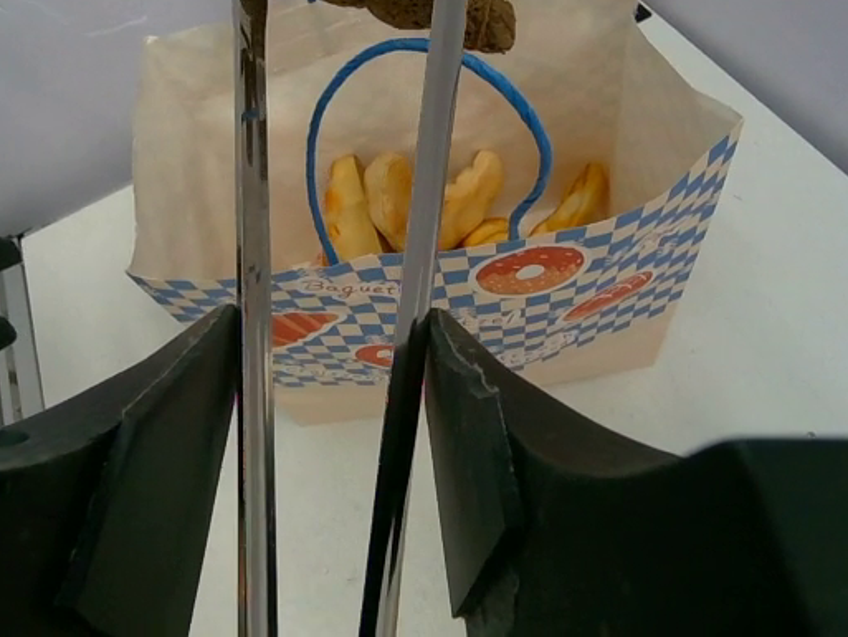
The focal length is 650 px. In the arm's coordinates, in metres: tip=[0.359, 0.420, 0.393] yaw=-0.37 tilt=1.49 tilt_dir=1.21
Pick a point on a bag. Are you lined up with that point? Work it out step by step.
Bag: pixel (569, 305)
Spot straight below the gripper: (457, 567)
Error right in the picture ≈ 0.078 m
Error up in the picture ≈ 0.088 m
Picture right, in the arm's axes = (cos(yaw), sin(yaw)) = (cos(-0.37), sin(-0.37)) = (0.932, -0.362)
Picture up, in the arm's axes = (-sin(yaw), cos(yaw)) = (0.362, 0.932)
Move = error right · picture right + error up · picture up = 0.078 · (0.932, -0.362) + 0.088 · (0.362, 0.932) = (0.105, 0.054) m
Target = tip + move = (0.359, 0.420) + (0.105, 0.054) = (0.464, 0.474) m
Distance to move = √(0.105² + 0.054²) = 0.118 m
Lined up (within 0.02 m)? 0.118 ≥ 0.02, so no
